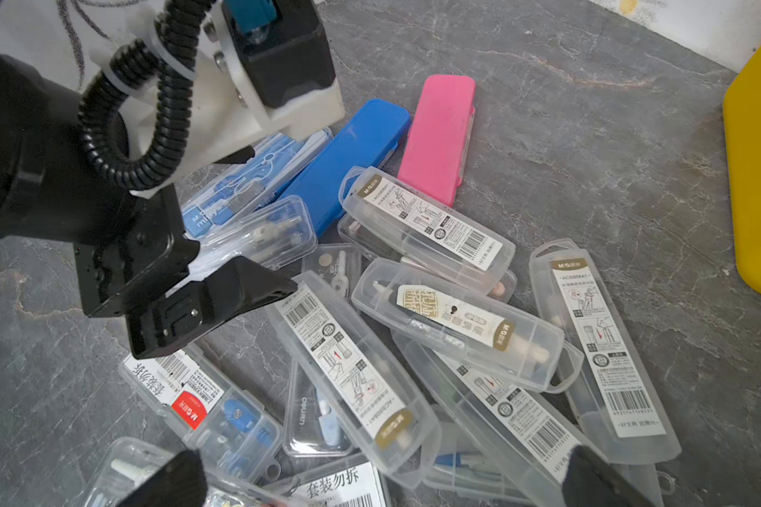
- If this photo were mirrored left-to-right, would the barcode sticker located at 447,231 appear on the left or right of the white label located at 625,396?
- right
- If I widen the canvas only on the side opposite where the barcode sticker located at 447,231 lies relative to the gripper, do I extend the left or right edge?
- left
- A puck slides from the white label located at 625,396 horizontally toward the left border of the image. Will it go over the image's central vertical line?
- yes
